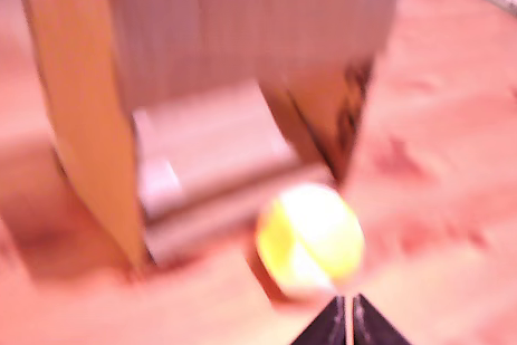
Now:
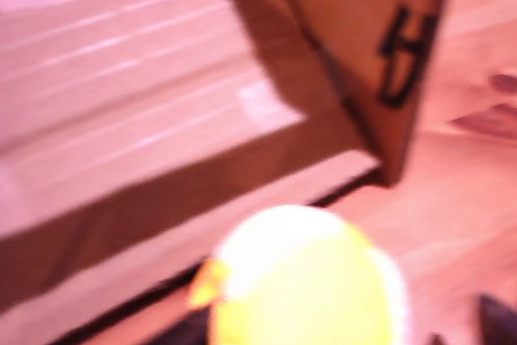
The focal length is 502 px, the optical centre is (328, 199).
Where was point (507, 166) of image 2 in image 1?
[398, 182]
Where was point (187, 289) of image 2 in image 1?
[244, 228]
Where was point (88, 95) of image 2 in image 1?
[199, 135]
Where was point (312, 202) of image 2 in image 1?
hidden
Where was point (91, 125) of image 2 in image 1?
[201, 148]
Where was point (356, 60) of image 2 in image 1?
[323, 125]
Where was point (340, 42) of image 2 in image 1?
[315, 116]
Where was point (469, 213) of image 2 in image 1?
[379, 202]
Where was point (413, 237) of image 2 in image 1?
[351, 211]
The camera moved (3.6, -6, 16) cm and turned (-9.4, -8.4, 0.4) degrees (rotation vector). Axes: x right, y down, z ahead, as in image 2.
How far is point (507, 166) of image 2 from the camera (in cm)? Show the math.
Match in image 1: (398, 182)
Lens distortion: small
Without the rotation = (398, 182) rotated by (9.4, 8.4, -0.4) degrees = (477, 95)
Parallax in y = 95 − 166 = -71 px
Pixels from centre = 95 − 199 = -104 px
Depth = (focal length × move down − pixels from centre × move ahead) ÷ parallax = (502 × (-6) − (-104) × 16) ÷ (-71) = (-3012 − (-1664)) ÷ (-71) = -1348 ÷ (-71) = 19.0 cm
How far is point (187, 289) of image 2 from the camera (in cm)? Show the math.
Match in image 1: (244, 228)
Lens distortion: small
Without the rotation = (244, 228) rotated by (9.4, 8.4, -0.4) degrees = (318, 146)
Parallax in y = 146 − 289 = -143 px
Pixels from centre = 146 − 199 = -53 px
Depth = (focal length × move down − pixels from centre × move ahead) ÷ parallax = (502 × (-6) − (-53) × 16) ÷ (-143) = (-3012 − (-848)) ÷ (-143) = -2164 ÷ (-143) = 15.1 cm
